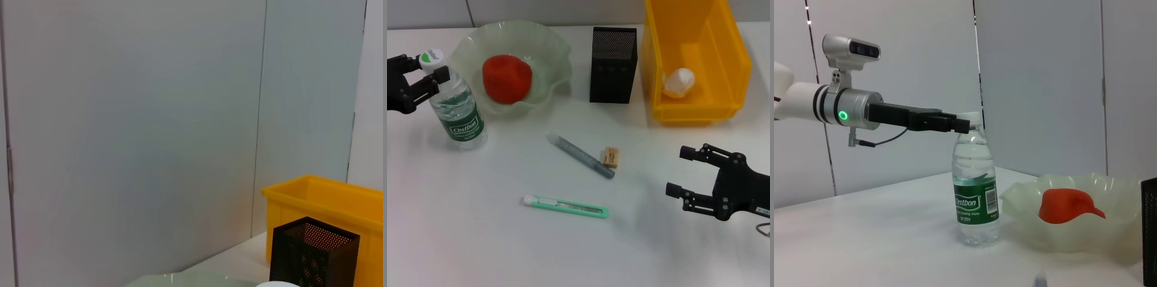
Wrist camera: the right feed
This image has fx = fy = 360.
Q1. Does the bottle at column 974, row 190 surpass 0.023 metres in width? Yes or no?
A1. yes

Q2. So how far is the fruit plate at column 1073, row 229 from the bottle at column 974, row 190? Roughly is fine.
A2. I get 13 centimetres.

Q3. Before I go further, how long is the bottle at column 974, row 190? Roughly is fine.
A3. close to 17 centimetres

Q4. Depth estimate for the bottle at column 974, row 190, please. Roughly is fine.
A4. The bottle at column 974, row 190 sits about 47 centimetres away.

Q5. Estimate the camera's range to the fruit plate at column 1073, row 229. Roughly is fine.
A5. The fruit plate at column 1073, row 229 sits about 42 centimetres away.

